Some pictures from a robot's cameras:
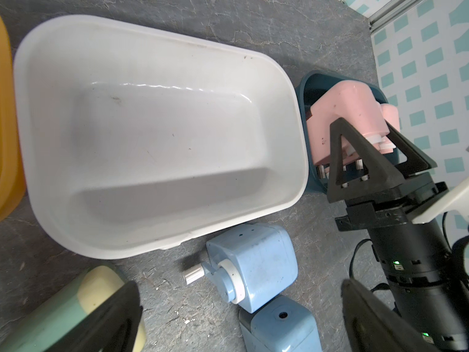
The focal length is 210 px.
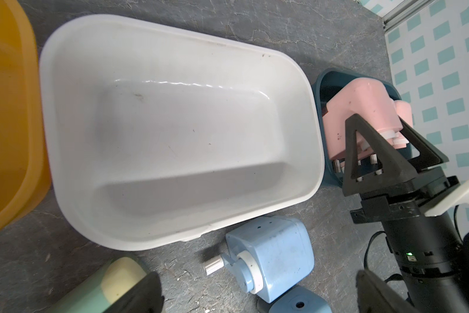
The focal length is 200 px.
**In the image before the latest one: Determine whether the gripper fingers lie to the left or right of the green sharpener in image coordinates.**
Right

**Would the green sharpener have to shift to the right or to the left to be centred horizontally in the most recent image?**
Right

